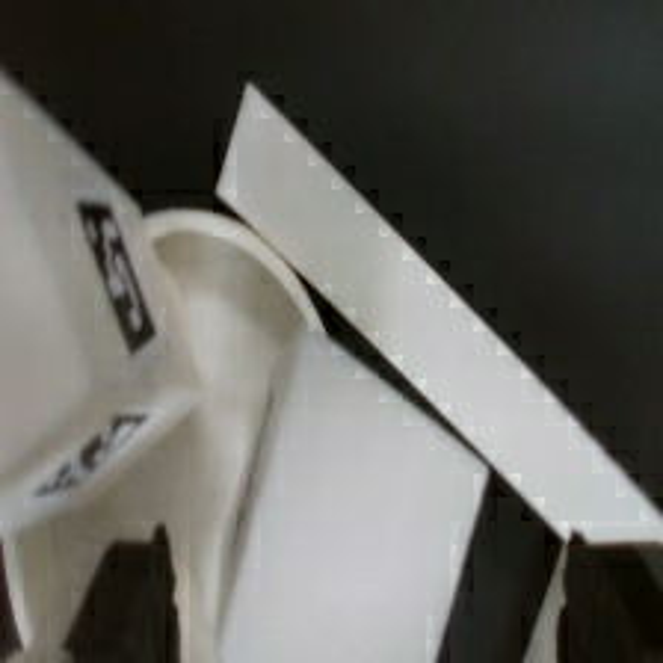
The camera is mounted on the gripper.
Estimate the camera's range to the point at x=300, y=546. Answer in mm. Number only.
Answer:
78
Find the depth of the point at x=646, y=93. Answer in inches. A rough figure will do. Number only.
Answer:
7
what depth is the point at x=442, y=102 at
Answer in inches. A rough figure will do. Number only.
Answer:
7
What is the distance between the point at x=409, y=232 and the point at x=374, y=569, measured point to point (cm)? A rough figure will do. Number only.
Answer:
10
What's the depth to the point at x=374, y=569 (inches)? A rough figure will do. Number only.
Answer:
3
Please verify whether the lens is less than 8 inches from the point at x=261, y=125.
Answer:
yes
